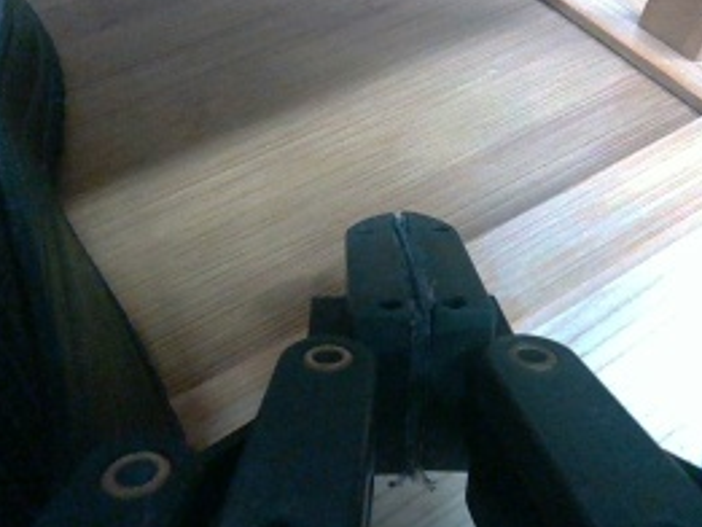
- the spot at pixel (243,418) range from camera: 10.4 cm.
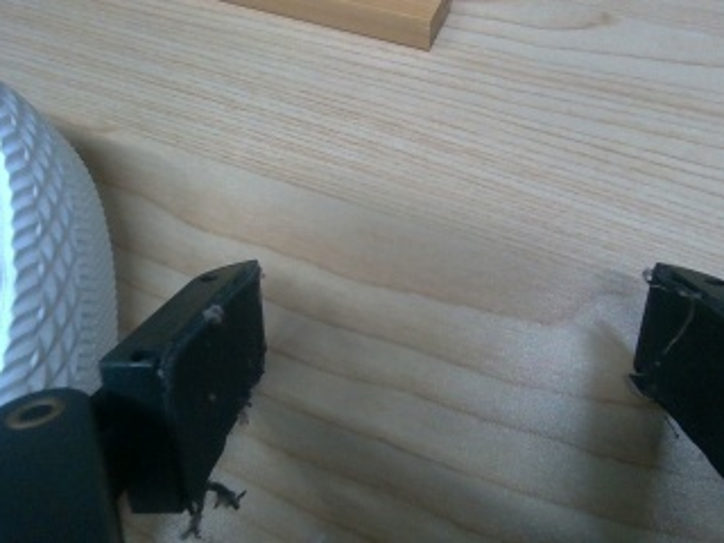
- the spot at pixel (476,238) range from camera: 11.5 cm.
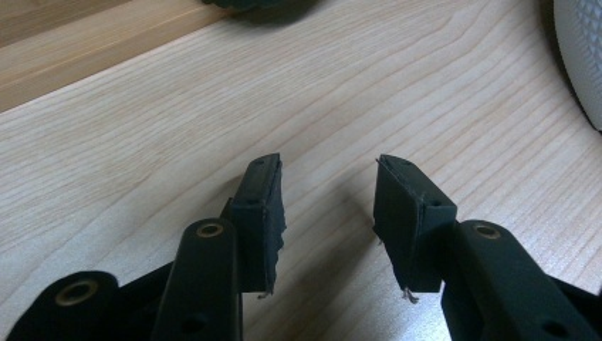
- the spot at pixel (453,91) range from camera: 13.9 cm.
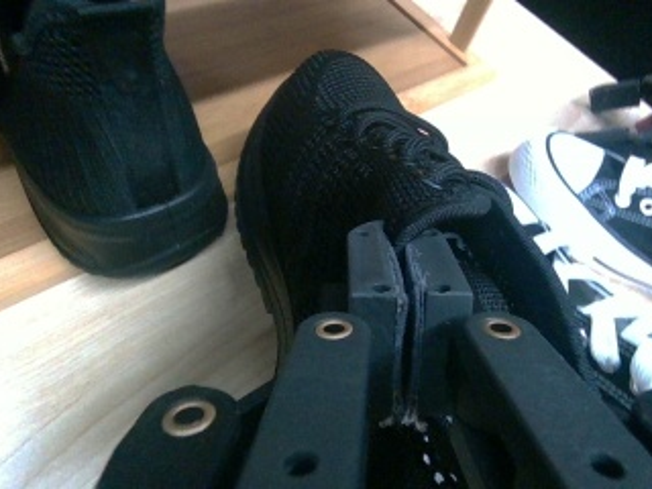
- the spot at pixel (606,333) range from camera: 19.7 cm.
